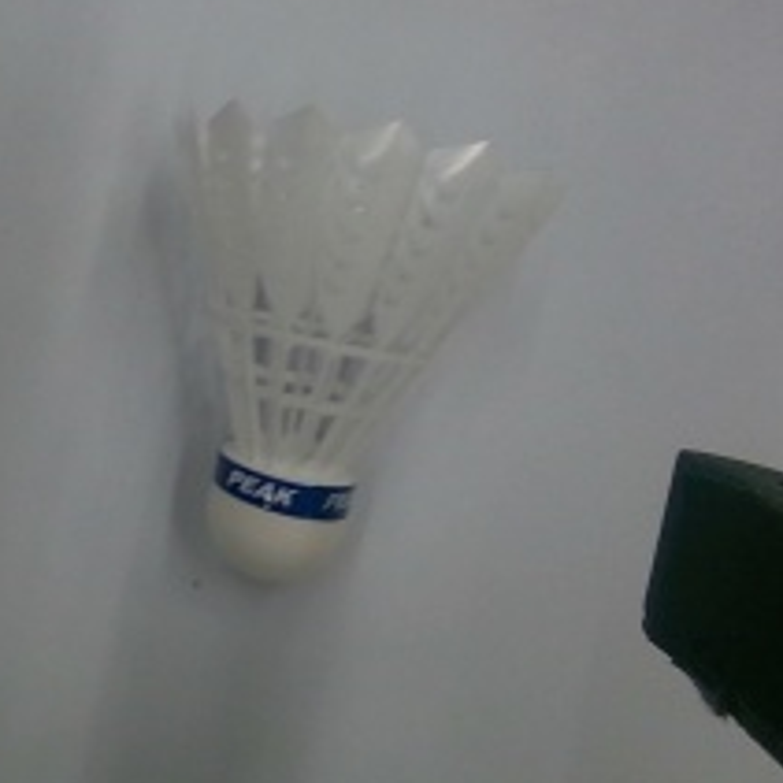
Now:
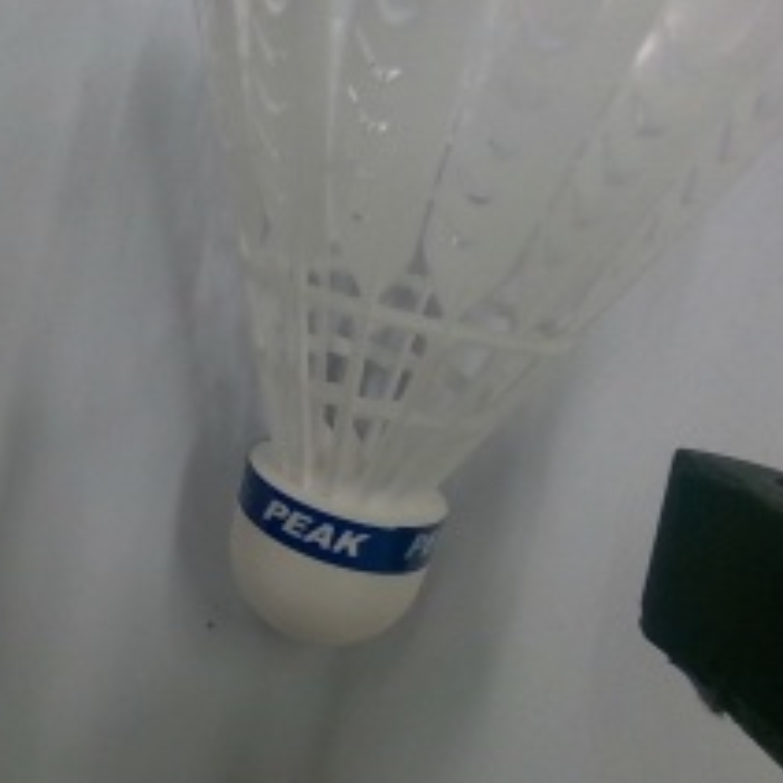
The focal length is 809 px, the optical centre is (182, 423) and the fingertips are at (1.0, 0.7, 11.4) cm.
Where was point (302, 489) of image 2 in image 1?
[253, 461]
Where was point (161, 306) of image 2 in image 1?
[162, 351]
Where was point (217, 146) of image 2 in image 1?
[197, 242]
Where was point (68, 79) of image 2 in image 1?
[97, 199]
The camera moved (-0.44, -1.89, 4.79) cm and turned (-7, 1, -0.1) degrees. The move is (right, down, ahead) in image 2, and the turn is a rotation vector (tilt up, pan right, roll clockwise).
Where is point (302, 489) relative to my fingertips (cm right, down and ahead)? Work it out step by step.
Match in image 1: (253, 461)
Lens distortion: small
Without the rotation = (253, 461) rotated by (7, -1, 0.1) degrees = (239, 362)
Shift in y = 362 - 489 = -127 px
Pixels from centre = 362 - 423 = -61 px
Depth = (focal length * move down - pixels from centre * move ahead) / shift = (809 * (-1.89) - (-61) * 4.79) / (-127) = (-1529.01 - (-292.19)) / (-127) = -1236.82 / (-127) = 9.7 cm
Right of the camera = (x - centre x) * depth / focal length = (302 - 182) * 9.7 / 809 = 1.4 cm
Down from the camera = (y - centre y) * depth / focal length = (489 - 423) * 9.7 / 809 = 0.8 cm
Offset = (right, down, depth) - fingertips = (1.4, 0.8, 9.7) - (1.0, 0.7, 11.4) = (0.4, 0.1, -1.7) cm
Between the fingers? yes
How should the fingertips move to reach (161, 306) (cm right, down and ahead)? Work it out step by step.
Match in image 1: (162, 351)
Lens distortion: small
Without the rotation = (162, 351) rotated by (7, -1, 0.1) degrees = (148, 250)
Shift in y = 250 - 306 = -56 px
Pixels from centre = 250 - 423 = -173 px
Depth = (focal length * move down - pixels from centre * move ahead) / shift = (809 * (-1.89) - (-173) * 4.79) / (-56) = (-1529.01 - (-828.67)) / (-56) = -700.34 / (-56) = 12.5 cm
Right of the camera = (x - centre x) * depth / focal length = (161 - 182) * 12.5 / 809 = -0.3 cm
Down from the camera = (y - centre y) * depth / focal length = (306 - 423) * 12.5 / 809 = -1.8 cm
Offset = (right, down, depth) - fingertips = (-0.3, -1.8, 12.5) - (1.0, 0.7, 11.4) = (-1.3, -2.5, 1.1) cm
Between the fingers? no
